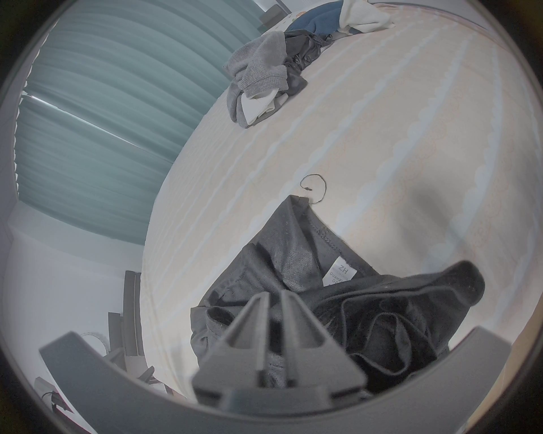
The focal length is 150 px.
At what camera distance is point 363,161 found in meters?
0.123

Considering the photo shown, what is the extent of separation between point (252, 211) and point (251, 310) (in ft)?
0.475

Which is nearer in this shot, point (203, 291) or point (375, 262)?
point (375, 262)

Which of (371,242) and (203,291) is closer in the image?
(371,242)

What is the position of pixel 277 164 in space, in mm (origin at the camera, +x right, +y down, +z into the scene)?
(8, -75, 200)

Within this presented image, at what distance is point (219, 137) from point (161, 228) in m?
0.511

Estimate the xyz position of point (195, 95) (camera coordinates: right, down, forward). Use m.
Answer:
(-0.666, -1.069, 0.969)

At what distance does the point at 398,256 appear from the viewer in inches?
3.39

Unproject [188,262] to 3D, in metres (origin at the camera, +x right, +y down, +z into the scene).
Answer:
(-0.187, 0.102, 0.297)

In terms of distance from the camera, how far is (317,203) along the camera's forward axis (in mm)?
144

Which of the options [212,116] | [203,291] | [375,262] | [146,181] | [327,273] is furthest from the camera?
[146,181]

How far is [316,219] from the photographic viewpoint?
0.138 metres

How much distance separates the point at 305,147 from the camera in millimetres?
176

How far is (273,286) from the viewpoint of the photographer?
0.128 m

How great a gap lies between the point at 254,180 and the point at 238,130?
0.669 ft

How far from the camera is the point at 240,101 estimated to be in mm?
285

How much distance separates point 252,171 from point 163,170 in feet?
5.413

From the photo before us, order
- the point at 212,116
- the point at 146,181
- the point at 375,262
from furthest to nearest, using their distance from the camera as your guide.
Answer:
the point at 146,181 → the point at 212,116 → the point at 375,262

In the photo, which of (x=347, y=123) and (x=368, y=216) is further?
(x=347, y=123)

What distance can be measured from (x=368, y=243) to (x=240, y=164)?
24.4 cm

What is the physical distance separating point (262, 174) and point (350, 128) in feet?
0.435

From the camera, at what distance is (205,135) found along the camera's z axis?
1.929 ft

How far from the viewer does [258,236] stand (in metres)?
0.164
